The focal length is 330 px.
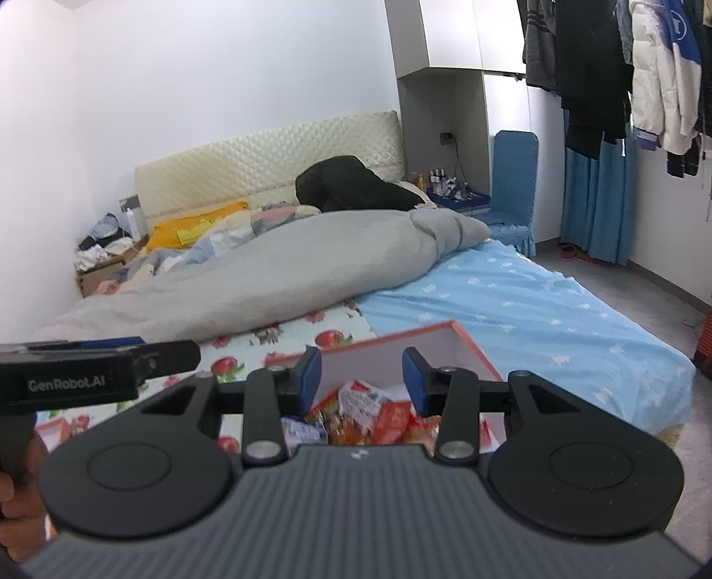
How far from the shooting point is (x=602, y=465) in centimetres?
4.2

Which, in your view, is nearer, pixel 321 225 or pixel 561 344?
pixel 561 344

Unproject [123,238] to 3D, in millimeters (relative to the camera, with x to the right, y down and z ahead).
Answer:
(-1583, -241, 1778)

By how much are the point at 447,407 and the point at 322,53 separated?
2299 mm

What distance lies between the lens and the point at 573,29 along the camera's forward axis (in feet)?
2.708

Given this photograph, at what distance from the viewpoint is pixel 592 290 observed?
1.663m

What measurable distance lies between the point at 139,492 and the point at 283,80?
2.256 meters

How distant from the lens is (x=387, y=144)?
6.822 feet

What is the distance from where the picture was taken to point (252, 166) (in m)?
1.926

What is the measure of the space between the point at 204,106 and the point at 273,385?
7.386 ft

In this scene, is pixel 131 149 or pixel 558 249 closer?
pixel 131 149

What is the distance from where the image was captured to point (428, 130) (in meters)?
2.106

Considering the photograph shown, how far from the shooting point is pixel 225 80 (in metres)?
1.741

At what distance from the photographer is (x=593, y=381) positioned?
466 mm

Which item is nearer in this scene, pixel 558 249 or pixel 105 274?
pixel 105 274

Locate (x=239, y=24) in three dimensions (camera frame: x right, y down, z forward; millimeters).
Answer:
(-806, -1649, 1608)

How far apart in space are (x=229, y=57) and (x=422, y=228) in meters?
1.779

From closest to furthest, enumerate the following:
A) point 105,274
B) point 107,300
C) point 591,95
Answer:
point 107,300 < point 591,95 < point 105,274

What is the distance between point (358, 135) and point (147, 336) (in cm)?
175.7

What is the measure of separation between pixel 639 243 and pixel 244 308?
2359 mm

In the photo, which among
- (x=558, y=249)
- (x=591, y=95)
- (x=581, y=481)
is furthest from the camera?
(x=558, y=249)

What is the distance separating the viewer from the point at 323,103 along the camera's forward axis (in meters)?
1.947

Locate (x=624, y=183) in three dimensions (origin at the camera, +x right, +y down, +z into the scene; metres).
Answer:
(1.685, -0.580, 1.559)
